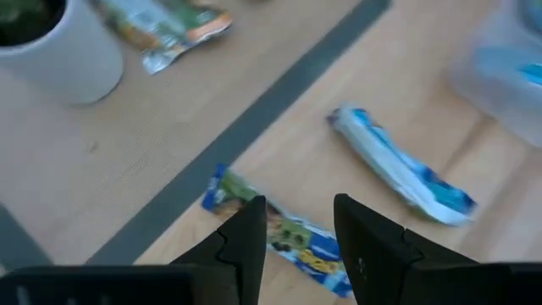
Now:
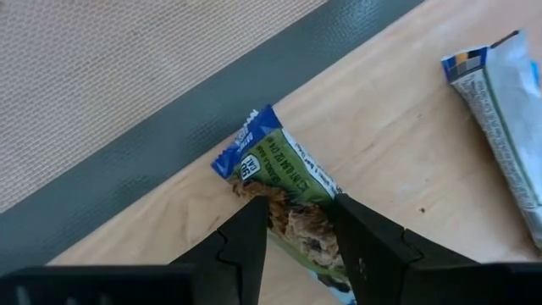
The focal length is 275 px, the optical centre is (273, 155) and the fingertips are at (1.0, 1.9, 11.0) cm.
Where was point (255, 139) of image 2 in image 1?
[219, 180]
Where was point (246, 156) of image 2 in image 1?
[217, 191]
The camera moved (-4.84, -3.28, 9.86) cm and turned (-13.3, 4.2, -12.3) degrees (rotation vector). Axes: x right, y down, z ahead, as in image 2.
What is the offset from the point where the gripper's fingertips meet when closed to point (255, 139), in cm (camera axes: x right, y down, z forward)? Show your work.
In image 1: (219, 180)
Lens distortion: small
With the camera's turn undone = (219, 180) rotated by (13.3, -4.2, 12.3) degrees = (200, 101)
Disparity in x = 200 - 255 = -55 px
Pixels from centre = 200 - 273 = -73 px
Depth = (focal length × move right - pixels from centre × move ahead) / disparity = (275 × (-4.84) - (-73) × 9.86) / (-55) = (-1331 - (-719.78)) / (-55) = -611.22 / (-55) = 11.1 cm
Right of the camera = (x - centre x) × depth / focal length = (255 - 273) × 11.1 / 275 = -0.7 cm
Down from the camera = (y - centre y) × depth / focal length = (139 - 155) × 11.1 / 275 = -0.6 cm
Offset = (right, down, depth) - fingertips = (-0.7, -0.6, 11.1) - (1.0, 1.9, 11.0) = (-1.7, -2.5, 0.1) cm
Between the fingers? no
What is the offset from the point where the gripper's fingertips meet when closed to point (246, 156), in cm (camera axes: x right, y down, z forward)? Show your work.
In image 1: (217, 191)
Lens distortion: small
With the camera's turn undone = (217, 191) rotated by (13.3, -4.2, 12.3) degrees = (196, 112)
Disparity in x = 196 - 246 = -50 px
Pixels from centre = 196 - 273 = -77 px
Depth = (focal length × move right - pixels from centre × move ahead) / disparity = (275 × (-4.84) - (-77) × 9.86) / (-50) = (-1331 - (-759.22)) / (-50) = -571.78 / (-50) = 11.4 cm
Right of the camera = (x - centre x) × depth / focal length = (246 - 273) × 11.4 / 275 = -1.1 cm
Down from the camera = (y - centre y) × depth / focal length = (156 - 155) × 11.4 / 275 = 0.0 cm
Offset = (right, down, depth) - fingertips = (-1.1, 0.0, 11.4) - (1.0, 1.9, 11.0) = (-2.1, -1.9, 0.4) cm
Between the fingers? maybe
